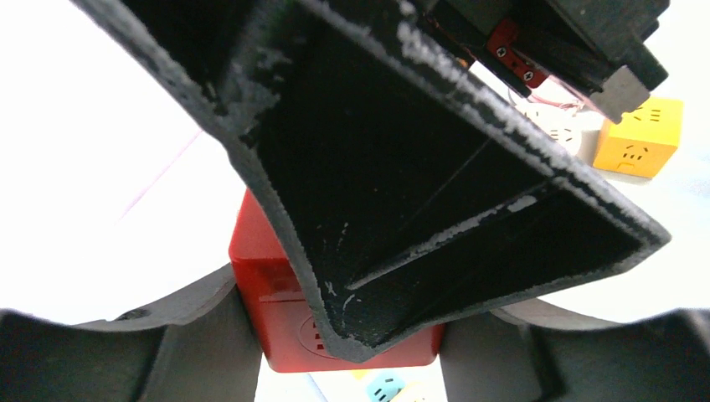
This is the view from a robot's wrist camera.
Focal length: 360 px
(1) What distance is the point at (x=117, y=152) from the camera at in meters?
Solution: Approximately 0.531 metres.
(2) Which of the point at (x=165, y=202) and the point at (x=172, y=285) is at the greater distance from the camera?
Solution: It's the point at (x=165, y=202).
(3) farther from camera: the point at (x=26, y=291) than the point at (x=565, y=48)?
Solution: Yes
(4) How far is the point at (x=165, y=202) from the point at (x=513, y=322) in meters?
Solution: Roughly 0.598 metres in a straight line.
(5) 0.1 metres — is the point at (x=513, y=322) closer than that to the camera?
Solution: Yes
